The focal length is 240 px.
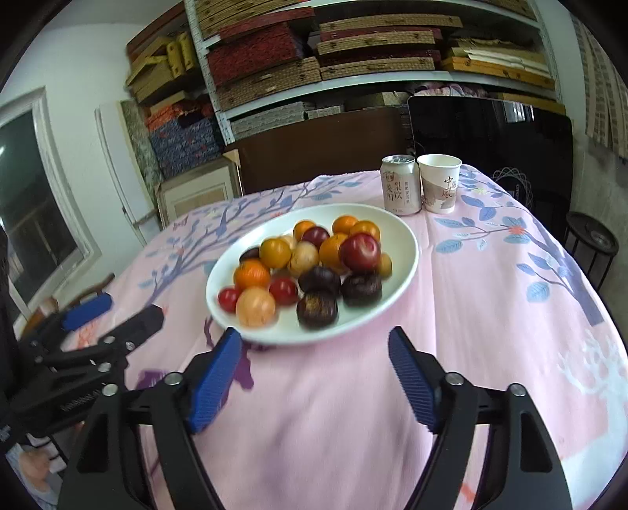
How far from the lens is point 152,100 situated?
103.0 cm

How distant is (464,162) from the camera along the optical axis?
85.1cm

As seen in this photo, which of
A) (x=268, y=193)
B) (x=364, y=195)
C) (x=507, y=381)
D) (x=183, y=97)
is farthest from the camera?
(x=183, y=97)

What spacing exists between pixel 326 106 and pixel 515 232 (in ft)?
3.76

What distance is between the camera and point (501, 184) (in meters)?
0.84

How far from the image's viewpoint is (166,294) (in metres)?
0.35

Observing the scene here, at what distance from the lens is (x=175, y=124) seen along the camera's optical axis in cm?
111.8

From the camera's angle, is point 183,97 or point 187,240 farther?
point 183,97

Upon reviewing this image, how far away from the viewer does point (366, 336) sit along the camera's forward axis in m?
0.21

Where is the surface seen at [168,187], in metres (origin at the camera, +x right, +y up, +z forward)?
(-0.914, 0.495, 1.236)

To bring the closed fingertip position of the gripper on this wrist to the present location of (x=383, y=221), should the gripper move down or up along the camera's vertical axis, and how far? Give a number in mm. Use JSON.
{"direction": "up", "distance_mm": 98}

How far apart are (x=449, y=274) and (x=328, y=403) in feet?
0.61

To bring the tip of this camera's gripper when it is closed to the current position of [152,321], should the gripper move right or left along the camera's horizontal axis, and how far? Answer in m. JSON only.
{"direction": "left", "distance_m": 0.106}

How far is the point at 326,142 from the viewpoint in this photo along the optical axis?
1.02 m

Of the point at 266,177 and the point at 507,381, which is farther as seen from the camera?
the point at 266,177

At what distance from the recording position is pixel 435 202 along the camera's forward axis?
0.34m

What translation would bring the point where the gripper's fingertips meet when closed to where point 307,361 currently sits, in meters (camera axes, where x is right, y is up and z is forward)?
(-0.008, -0.048, 0.078)

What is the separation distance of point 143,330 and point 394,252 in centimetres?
25.9

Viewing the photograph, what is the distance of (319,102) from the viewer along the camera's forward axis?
1.04 m

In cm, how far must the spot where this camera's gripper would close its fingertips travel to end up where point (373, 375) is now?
8.6

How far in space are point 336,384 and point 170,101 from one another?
1730mm

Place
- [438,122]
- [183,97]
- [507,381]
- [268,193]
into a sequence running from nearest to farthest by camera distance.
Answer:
[507,381] < [268,193] < [438,122] < [183,97]

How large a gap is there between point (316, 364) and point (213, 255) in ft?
0.96

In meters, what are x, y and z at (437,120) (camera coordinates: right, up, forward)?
(0.510, 0.619, 0.785)

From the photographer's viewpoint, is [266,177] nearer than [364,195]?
No

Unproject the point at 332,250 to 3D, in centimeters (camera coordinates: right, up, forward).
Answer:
(1.8, 1.9, 26.4)

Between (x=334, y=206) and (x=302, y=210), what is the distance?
2.04 inches
